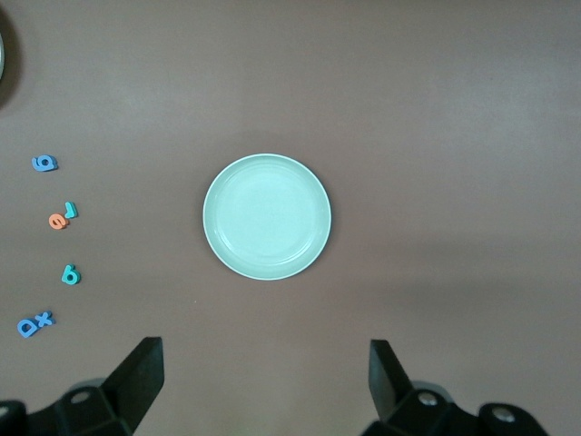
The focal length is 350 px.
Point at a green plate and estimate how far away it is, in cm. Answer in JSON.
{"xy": [267, 216], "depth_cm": 56.5}
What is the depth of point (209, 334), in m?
0.608
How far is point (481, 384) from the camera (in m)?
0.614
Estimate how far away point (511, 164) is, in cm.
54.8
